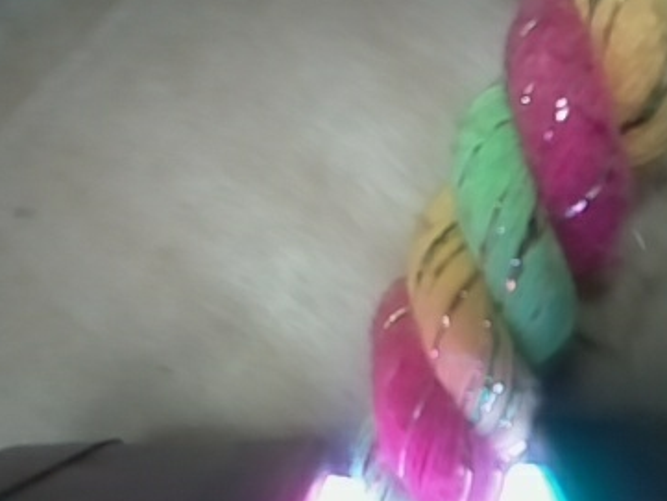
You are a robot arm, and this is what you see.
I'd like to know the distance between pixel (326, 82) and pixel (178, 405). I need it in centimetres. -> Roughly 4 cm in a straight line.
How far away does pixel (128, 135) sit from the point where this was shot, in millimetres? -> I'd estimate 78 mm.
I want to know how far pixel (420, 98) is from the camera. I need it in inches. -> It's about 3 in away.
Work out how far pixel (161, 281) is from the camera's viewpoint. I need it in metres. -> Close to 0.08 m.
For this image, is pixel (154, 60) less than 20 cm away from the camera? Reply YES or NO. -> YES.
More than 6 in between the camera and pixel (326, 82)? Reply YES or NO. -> NO.
